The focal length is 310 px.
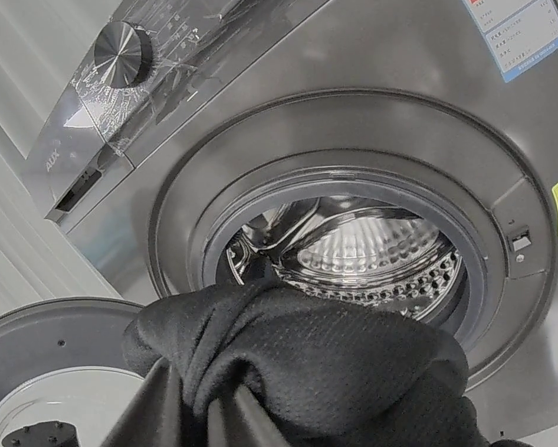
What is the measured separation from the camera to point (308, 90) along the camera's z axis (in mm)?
224

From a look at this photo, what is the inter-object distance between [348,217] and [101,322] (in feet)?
1.58

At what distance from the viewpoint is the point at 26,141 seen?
35.65 inches

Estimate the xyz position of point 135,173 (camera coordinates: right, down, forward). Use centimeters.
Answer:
(-14.8, -5.2, 29.3)

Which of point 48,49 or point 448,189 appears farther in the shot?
point 48,49

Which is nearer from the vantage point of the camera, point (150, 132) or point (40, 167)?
point (150, 132)

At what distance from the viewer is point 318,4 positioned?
186mm

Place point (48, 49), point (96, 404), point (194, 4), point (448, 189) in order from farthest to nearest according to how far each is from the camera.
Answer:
point (48, 49), point (96, 404), point (448, 189), point (194, 4)

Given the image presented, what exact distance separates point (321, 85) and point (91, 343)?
37.5 cm

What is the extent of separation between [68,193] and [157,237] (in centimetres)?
13.1

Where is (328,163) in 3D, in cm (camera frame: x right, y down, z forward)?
(4.3, -5.0, 26.6)

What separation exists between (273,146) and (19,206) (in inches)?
59.18

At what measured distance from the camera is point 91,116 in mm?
260

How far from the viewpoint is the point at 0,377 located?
0.805ft

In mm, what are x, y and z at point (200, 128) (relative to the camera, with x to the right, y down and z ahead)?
(-66, -83, 254)

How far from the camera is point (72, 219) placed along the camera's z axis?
0.36 meters

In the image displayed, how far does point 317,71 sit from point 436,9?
0.312 ft

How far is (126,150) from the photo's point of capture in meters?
0.28

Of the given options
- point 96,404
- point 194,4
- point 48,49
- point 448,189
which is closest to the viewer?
point 194,4

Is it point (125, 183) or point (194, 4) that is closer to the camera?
point (194, 4)

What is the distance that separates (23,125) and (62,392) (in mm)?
1097

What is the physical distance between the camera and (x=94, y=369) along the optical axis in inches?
12.52

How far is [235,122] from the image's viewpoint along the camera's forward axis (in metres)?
0.25
